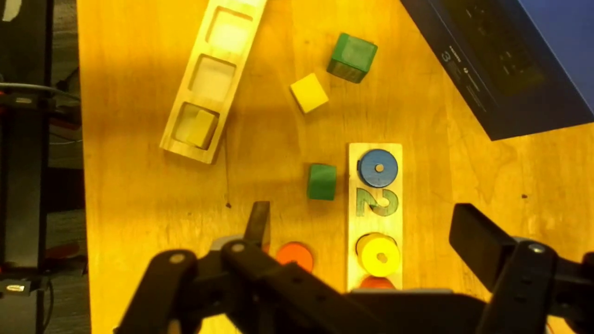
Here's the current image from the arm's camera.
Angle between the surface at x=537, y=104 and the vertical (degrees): 1°
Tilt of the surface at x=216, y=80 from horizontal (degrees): 1°
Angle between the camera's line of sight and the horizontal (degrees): 89°
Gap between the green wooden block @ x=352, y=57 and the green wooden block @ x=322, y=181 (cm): 8.3 cm
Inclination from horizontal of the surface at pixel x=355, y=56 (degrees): 4°
